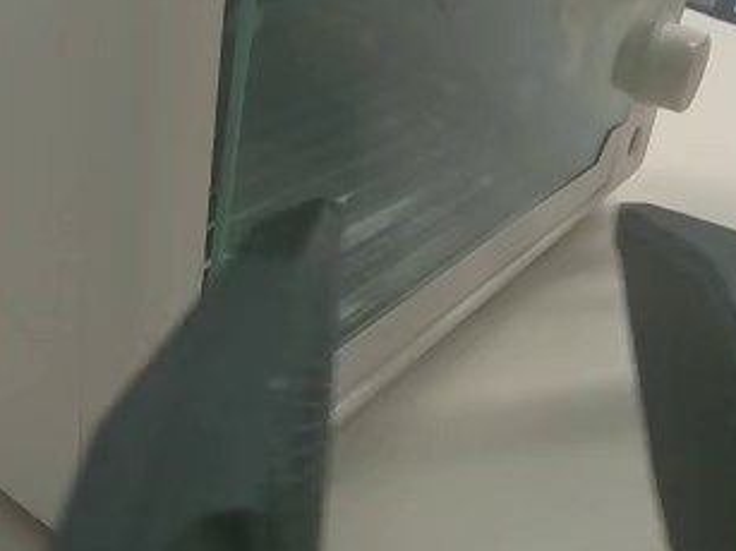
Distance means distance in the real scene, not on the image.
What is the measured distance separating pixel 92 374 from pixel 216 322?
100mm

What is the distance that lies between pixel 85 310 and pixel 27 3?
50 mm

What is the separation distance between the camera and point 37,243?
16.4 centimetres

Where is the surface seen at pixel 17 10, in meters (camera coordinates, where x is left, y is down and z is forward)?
(0.054, -0.041, 0.145)

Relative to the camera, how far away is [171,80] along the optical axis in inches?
5.37

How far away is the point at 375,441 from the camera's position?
27.3 centimetres

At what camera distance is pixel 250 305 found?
0.242 feet

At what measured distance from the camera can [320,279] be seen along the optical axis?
0.268 feet

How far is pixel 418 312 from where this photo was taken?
0.848ft

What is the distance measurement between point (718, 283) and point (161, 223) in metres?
0.095

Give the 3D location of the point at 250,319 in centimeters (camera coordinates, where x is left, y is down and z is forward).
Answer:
(0.9, 0.3, 7.2)

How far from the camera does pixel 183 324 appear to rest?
0.073 metres

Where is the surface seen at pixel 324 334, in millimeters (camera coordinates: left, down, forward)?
(3, 5, 78)

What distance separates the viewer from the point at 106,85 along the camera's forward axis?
14.1 cm

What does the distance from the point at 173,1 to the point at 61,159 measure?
0.037 metres

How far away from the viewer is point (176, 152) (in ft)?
0.471
